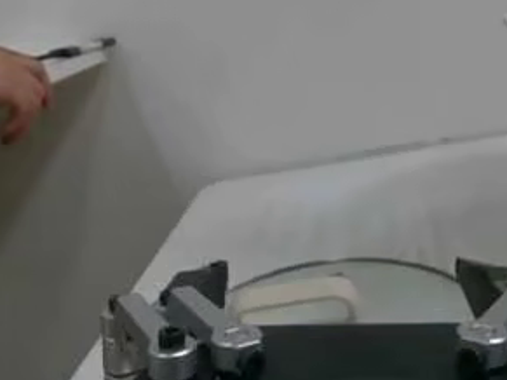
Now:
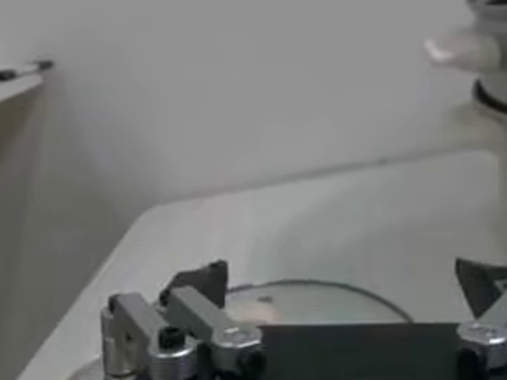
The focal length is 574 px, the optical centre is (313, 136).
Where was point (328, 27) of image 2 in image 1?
[391, 3]
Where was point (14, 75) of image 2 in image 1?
[79, 52]
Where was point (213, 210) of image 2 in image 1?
[273, 187]
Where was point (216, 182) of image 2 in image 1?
[275, 160]
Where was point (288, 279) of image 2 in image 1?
[354, 257]
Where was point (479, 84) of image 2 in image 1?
out of view
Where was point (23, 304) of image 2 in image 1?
[85, 277]
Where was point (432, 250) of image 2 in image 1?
out of view
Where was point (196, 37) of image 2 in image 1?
[256, 14]
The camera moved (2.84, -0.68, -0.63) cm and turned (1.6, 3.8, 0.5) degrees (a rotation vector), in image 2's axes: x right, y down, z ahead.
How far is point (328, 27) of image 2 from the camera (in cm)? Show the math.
Match in image 1: (391, 3)
Lens distortion: small
Corrected for the turn = (391, 3) rotated by (-1.6, -3.8, -0.5) degrees = (351, 20)
Disparity in x = 351 - 328 = 23 px
Pixels from centre = 351 - 313 = 38 px
Depth = (focal length × move right - pixels from centre × move ahead) / disparity = (574 × 2.84 - 38 × (-0.63)) / 23 = (1630.16 - (-23.94)) / 23 = 1654.1 / 23 = 71.9 cm
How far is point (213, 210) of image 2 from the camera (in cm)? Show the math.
Match in image 1: (273, 187)
Lens distortion: small
Corrected for the turn = (273, 187) rotated by (-1.6, -3.8, -0.5) degrees = (235, 204)
Disparity in x = 235 - 213 = 22 px
Pixels from centre = 235 - 313 = -78 px
Depth = (focal length × move right - pixels from centre × move ahead) / disparity = (574 × 2.84 - (-78) × (-0.63)) / 22 = (1630.16 - 49.14) / 22 = 1581.02 / 22 = 71.9 cm
